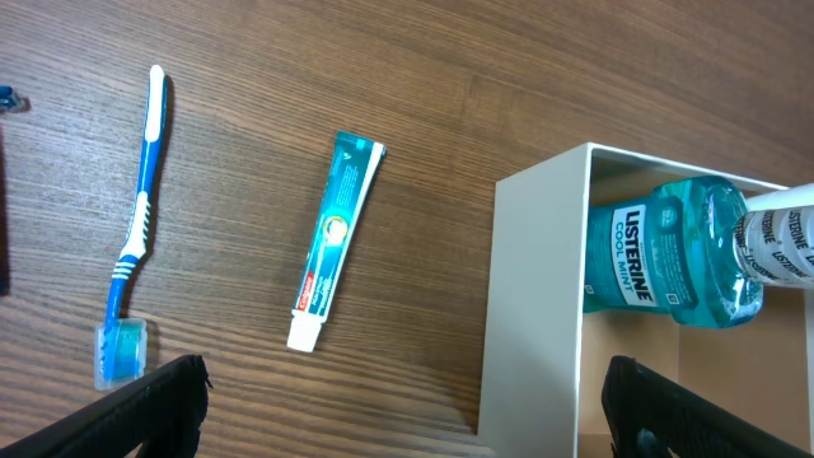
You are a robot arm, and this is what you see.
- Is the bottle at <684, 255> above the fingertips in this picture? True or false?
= True.
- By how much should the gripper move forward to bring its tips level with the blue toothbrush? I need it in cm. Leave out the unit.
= 10.0
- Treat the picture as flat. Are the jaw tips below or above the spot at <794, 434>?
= Above.
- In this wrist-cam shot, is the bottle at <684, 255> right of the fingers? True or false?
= True.
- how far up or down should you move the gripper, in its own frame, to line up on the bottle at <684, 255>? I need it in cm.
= 2.6 down
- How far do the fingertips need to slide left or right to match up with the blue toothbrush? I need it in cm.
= 15.5 left
